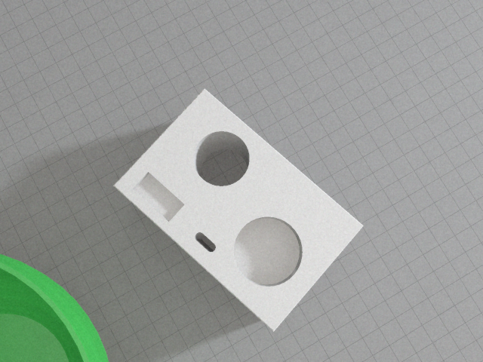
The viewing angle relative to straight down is 8 deg.
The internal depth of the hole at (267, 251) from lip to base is 12 millimetres.
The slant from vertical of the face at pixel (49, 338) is 90 deg.
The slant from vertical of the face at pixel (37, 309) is 50 deg.
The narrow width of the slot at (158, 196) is 12 millimetres.
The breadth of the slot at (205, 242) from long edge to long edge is 5 millimetres.
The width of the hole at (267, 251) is 36 millimetres.
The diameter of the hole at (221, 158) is 30 millimetres.
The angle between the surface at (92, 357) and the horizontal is 89 deg.
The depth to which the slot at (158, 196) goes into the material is 4 millimetres.
